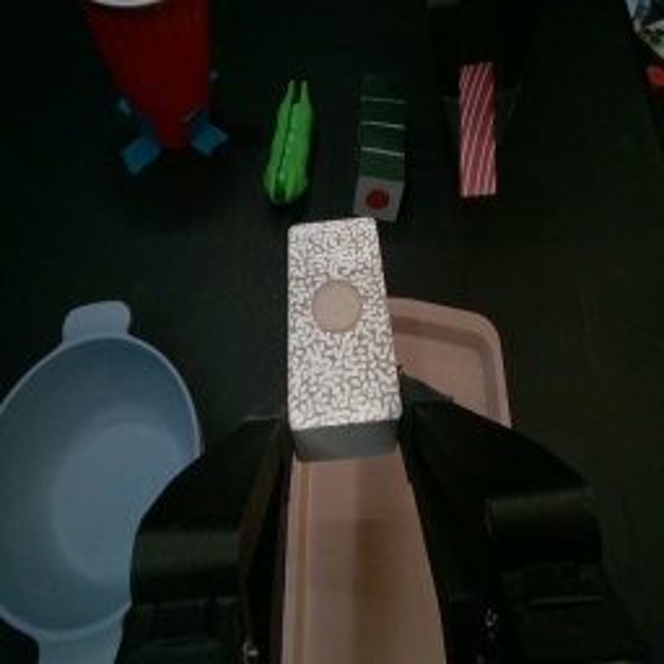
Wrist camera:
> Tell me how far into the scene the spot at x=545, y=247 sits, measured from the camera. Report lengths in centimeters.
34.8 cm
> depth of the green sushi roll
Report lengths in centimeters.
33.5 cm
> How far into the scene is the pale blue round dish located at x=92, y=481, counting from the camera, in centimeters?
26.4 cm
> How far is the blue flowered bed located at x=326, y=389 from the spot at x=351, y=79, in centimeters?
I can't answer that: there isn't a blue flowered bed in the photo.
